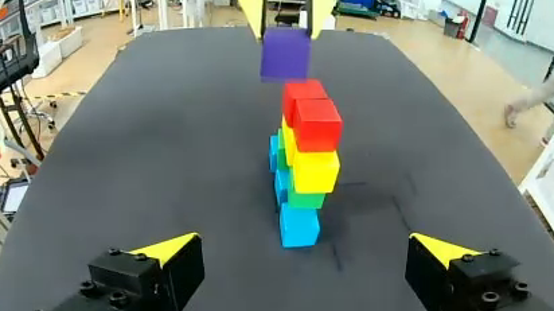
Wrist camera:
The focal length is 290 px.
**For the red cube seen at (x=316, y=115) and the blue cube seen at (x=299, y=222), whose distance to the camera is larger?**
the blue cube

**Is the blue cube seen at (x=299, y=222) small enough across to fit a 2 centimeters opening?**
no

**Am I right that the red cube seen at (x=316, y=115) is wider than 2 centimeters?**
yes

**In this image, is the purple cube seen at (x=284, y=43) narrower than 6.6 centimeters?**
yes

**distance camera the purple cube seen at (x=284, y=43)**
17.2 centimeters

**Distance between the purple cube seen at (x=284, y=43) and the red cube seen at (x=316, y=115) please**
5.7 centimeters

